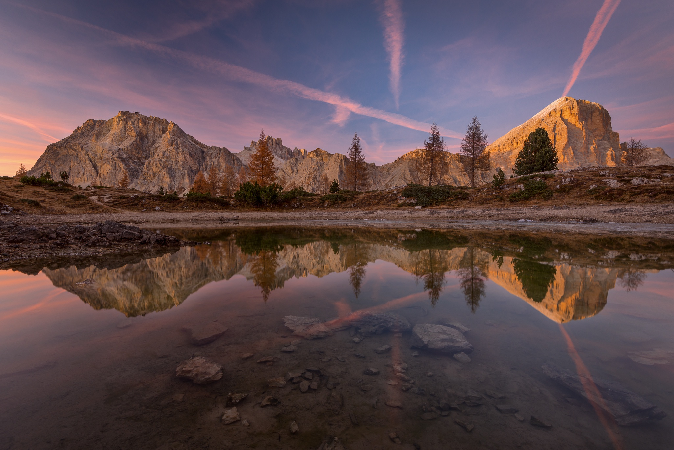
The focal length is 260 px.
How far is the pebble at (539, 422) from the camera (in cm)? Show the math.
Edges: (530, 416), (551, 428)
True size ≈ 20.6 cm
Size in pixels = √((551 − 530)² + (428 − 416)²) = 24 px
Distance from the camera = focal length × true size / size in pixels = 260 × 20.6 / 24 = 223.2 cm
